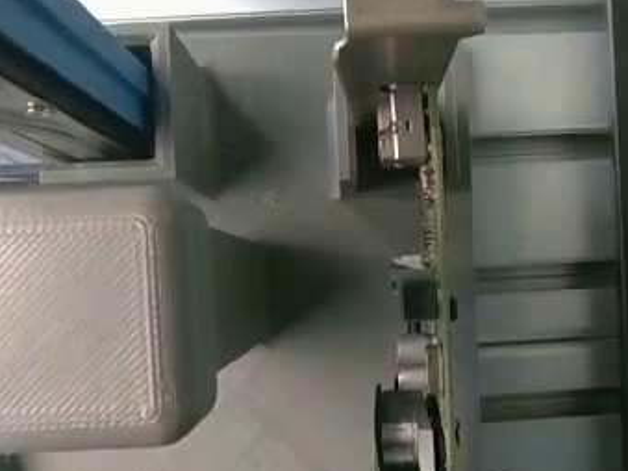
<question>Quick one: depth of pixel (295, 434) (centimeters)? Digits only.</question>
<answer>21.7</answer>
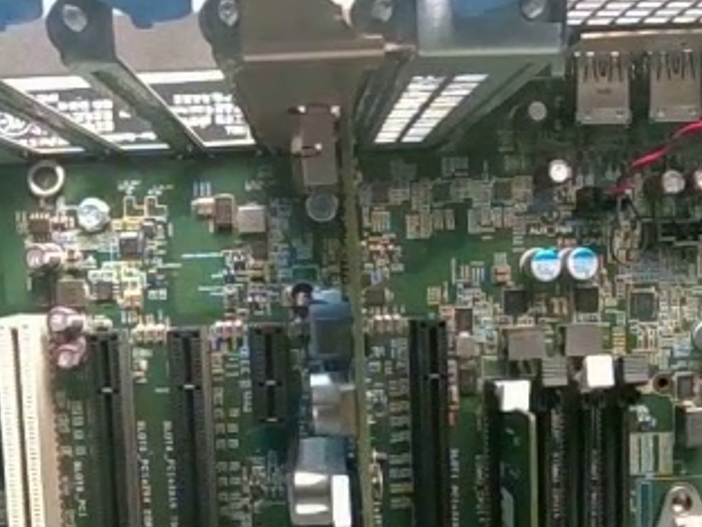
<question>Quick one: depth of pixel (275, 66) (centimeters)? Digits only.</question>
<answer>12.3</answer>
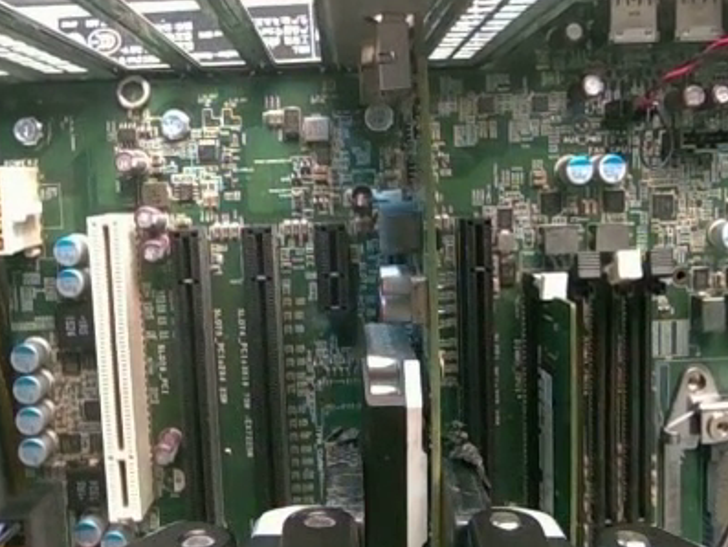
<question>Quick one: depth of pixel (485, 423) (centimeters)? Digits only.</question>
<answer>21.5</answer>
